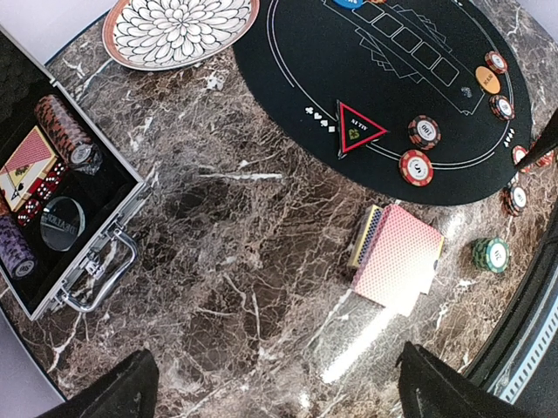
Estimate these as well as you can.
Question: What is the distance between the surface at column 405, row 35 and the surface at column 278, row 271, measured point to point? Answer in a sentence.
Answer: They're about 370 millimeters apart.

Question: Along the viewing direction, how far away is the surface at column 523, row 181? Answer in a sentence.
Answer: It's roughly 318 millimeters from the lens.

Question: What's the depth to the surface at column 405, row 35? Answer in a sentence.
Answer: The surface at column 405, row 35 sits about 351 millimeters away.

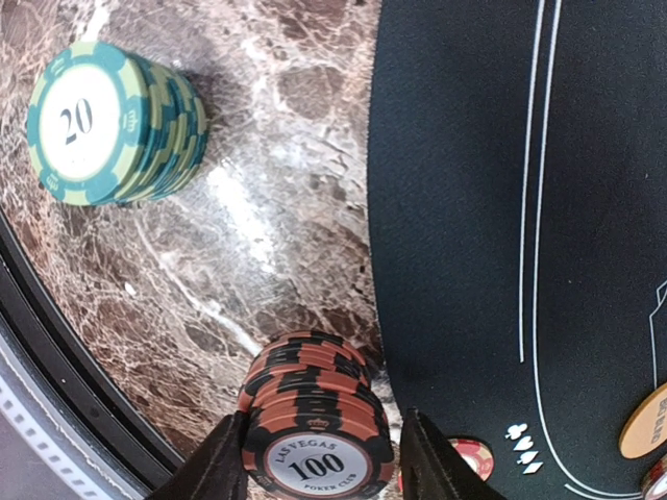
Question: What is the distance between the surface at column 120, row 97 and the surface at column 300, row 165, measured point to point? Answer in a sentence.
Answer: They're about 50 millimeters apart.

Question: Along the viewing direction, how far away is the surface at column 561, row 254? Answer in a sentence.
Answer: It's roughly 93 millimeters from the lens.

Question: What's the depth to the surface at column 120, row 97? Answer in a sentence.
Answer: The surface at column 120, row 97 sits about 63 millimeters away.

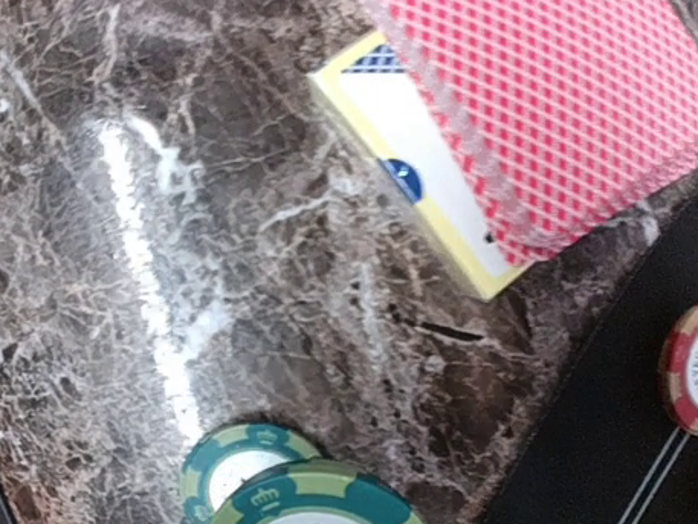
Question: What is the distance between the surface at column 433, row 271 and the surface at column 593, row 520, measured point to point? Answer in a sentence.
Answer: They're about 91 millimeters apart.

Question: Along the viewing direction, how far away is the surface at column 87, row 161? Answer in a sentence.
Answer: It's roughly 129 millimeters from the lens.

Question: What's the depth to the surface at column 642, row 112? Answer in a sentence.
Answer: The surface at column 642, row 112 sits about 99 millimeters away.

